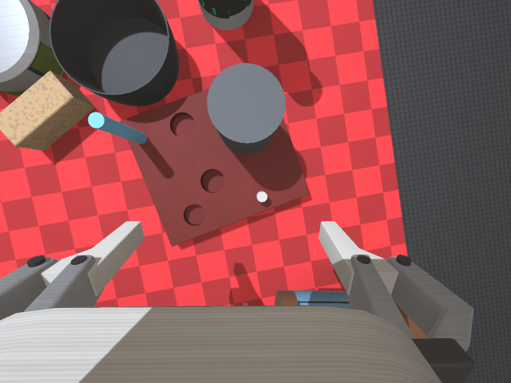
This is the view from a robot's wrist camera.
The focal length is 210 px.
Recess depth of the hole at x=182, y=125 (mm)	8
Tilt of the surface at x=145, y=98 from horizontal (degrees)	84
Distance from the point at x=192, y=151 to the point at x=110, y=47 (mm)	127
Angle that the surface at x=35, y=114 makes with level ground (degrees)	0
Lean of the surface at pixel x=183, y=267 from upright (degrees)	90
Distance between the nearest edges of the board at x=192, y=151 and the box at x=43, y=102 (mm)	34
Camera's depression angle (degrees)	86
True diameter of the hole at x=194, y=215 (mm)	21
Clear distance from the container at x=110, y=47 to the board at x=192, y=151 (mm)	7
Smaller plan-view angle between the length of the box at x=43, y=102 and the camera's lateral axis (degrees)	40
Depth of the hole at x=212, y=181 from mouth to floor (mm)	12
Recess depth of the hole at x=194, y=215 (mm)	7
